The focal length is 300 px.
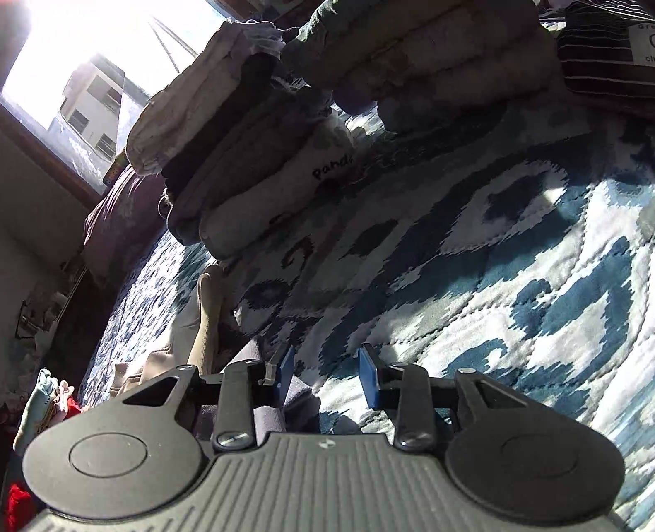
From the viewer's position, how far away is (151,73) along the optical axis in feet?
3.930

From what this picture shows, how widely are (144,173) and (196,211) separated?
0.106 metres

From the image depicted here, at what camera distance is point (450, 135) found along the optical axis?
0.230 m

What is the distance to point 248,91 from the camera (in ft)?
0.971

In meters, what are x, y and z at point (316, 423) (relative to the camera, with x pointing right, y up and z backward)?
(-0.005, -0.083, -0.148)

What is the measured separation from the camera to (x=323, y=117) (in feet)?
0.998

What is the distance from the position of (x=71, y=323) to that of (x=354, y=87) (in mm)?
1691

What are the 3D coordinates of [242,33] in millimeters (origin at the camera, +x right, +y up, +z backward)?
(-91, 256, -257)

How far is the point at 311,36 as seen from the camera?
0.217m

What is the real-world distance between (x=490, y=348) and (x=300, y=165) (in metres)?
0.240

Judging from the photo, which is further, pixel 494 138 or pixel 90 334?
pixel 90 334

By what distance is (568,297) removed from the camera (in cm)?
10.4

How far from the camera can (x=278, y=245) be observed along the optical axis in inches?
12.00

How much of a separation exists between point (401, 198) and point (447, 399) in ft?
0.552

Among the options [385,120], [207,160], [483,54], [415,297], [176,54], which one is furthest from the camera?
[176,54]

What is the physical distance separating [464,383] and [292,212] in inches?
10.41

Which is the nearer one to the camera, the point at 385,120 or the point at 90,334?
the point at 385,120

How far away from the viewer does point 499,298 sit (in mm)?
129

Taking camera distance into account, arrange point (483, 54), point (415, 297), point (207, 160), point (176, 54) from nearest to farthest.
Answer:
point (415, 297) → point (483, 54) → point (207, 160) → point (176, 54)

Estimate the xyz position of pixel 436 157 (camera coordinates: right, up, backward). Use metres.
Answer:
(0.086, 0.087, -0.224)

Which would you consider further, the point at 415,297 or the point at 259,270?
the point at 259,270

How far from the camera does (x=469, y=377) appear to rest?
0.080 m

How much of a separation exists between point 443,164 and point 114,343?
2.680ft
